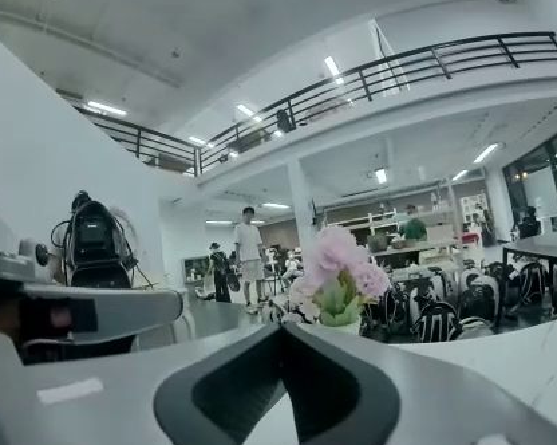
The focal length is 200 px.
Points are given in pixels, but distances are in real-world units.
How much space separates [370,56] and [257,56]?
296.5 cm

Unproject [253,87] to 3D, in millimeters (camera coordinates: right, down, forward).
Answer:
(-740, -3851, 5176)

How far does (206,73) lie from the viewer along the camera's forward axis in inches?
161.18

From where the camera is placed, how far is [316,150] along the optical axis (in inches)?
113.52

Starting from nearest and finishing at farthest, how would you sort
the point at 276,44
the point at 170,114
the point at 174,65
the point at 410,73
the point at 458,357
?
the point at 458,357
the point at 410,73
the point at 276,44
the point at 174,65
the point at 170,114

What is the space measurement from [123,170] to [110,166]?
14.9cm

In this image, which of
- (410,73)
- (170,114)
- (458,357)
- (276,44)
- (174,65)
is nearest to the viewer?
(458,357)

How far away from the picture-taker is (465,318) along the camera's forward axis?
46.59 inches

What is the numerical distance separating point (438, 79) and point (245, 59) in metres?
3.71

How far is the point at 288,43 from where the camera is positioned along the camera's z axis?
3209mm

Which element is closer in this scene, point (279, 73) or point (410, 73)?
point (410, 73)

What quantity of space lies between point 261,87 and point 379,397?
651.6cm

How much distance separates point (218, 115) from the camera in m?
6.15

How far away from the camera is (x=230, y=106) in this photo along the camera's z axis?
580.5 cm

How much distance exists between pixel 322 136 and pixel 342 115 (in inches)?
16.28

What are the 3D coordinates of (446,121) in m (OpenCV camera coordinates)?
(2.288, -1.403, 2.098)

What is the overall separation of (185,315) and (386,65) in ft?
14.65

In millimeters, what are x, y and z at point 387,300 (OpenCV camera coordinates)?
(1027, 745, 1692)

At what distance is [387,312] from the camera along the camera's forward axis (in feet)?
5.39

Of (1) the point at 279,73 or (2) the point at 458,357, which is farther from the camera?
(1) the point at 279,73

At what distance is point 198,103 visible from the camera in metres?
4.68

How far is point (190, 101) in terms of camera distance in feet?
15.52

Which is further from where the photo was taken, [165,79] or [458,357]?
[165,79]
